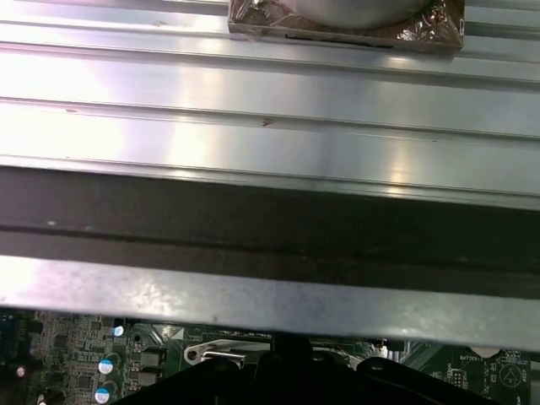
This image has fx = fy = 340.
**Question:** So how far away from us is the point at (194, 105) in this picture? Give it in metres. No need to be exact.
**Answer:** 0.23 m.

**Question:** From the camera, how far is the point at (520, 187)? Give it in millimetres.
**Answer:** 224 mm.

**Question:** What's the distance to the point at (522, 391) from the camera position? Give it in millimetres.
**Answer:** 185 mm.

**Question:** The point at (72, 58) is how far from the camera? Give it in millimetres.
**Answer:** 229 mm.

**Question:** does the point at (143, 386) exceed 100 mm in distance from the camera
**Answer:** Yes.

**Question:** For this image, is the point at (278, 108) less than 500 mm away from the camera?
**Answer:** Yes.

